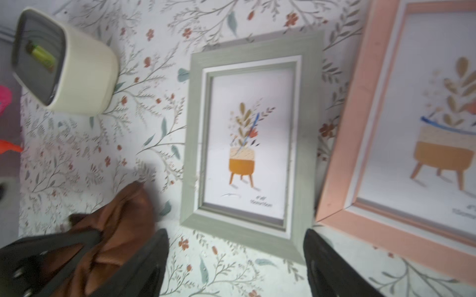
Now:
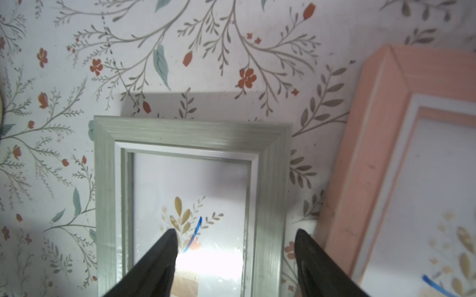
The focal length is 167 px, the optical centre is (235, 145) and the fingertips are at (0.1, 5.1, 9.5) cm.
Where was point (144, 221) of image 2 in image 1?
[216, 125]
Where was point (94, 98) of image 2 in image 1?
[183, 53]
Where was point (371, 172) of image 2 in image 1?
[377, 48]
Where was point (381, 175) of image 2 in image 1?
[384, 49]
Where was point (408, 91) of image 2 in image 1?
out of view
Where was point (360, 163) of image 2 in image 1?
[369, 43]
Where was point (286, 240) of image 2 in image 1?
[320, 123]
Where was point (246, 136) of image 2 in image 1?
[293, 45]
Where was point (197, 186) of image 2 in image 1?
[256, 92]
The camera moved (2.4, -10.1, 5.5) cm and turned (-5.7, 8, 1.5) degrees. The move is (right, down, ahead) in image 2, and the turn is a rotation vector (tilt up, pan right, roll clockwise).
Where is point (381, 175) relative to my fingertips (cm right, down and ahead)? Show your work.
Same point in image 1: (384, 49)
Lens distortion: small
With the camera's turn undone = (384, 49) rotated by (5.7, -8, -1.5) degrees = (351, 34)
Parallax in y = 34 - 175 = -141 px
Pixels from centre = 34 - 145 = -111 px
Depth = (focal length * move down - pixels from centre * move ahead) / parallax = (167 * (-10.1) - (-111) * 5.5) / (-141) = (-1686.7 - (-610.5)) / (-141) = -1076.2 / (-141) = 7.6 cm
Right of the camera = (x - centre x) * depth / focal length = (381 - 235) * 7.6 / 167 = 6.6 cm
Down from the camera = (y - centre y) * depth / focal length = (175 - 145) * 7.6 / 167 = 1.4 cm
Offset = (right, down, depth) - fingertips = (6.6, 1.4, 7.6) - (0.1, 5.1, 9.5) = (6.5, -3.7, -1.9) cm
Between the fingers? no
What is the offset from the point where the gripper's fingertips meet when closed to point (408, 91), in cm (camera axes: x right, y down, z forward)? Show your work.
Same point in image 1: out of view, so can't triangulate
Depth ≈ 8.1 cm
Right of the camera ≈ 8.5 cm
Down from the camera ≈ -2.5 cm
Offset = (right, down, depth) - fingertips = (8.5, -2.5, 8.1) - (0.1, 5.1, 9.5) = (8.4, -7.6, -1.4) cm
Between the fingers? no
